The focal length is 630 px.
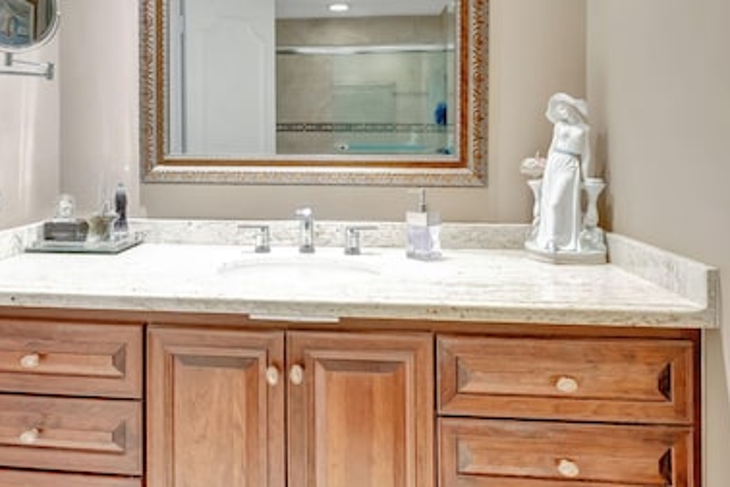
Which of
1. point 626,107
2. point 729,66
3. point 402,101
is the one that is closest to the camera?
point 729,66

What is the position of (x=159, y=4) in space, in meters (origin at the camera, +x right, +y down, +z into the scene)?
(-0.71, -0.82, 2.04)

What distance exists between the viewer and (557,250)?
1.85 meters

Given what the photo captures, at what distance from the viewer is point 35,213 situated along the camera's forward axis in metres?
1.94

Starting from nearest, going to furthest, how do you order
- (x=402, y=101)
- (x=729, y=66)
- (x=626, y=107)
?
1. (x=729, y=66)
2. (x=626, y=107)
3. (x=402, y=101)

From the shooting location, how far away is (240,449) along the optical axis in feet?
4.70

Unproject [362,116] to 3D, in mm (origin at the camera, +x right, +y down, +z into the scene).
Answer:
(-15, -423, 2066)

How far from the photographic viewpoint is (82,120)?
2077 millimetres

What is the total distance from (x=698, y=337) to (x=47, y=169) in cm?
191

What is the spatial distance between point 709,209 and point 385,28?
1139 millimetres

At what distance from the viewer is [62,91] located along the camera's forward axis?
2.06m

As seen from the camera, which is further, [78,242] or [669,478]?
[78,242]

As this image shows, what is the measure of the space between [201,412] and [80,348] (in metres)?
0.32

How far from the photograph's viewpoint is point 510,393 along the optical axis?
141cm

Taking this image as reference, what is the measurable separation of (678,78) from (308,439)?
115 cm

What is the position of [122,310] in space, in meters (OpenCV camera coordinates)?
(-0.56, 0.15, 1.41)

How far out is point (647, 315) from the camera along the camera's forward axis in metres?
1.35

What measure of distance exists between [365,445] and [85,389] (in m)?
0.66

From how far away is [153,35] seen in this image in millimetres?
2046

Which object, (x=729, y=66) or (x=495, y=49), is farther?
(x=495, y=49)

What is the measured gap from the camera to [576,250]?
1.84m

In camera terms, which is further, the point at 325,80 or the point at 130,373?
the point at 325,80

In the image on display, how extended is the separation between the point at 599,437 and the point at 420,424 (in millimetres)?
370
